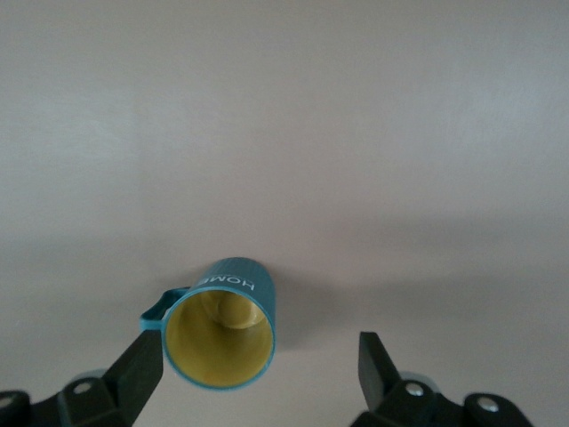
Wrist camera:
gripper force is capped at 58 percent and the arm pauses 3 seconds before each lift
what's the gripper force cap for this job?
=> 58 percent
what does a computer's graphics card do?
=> it handles the calculations needed to draw images and video on the screen.
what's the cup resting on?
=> it's sitting on a plain, pale surface.
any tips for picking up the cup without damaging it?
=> grip it gently but firmly and lift it slowly so it doesn't slip or knock against anything.
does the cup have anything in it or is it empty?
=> it looks empty.
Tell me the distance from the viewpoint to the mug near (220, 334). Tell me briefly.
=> The camera is separated from the mug near (220, 334) by 0.334 meters.
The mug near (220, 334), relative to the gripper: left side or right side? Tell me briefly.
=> To line up with the mug near (220, 334), the gripper must shift left.
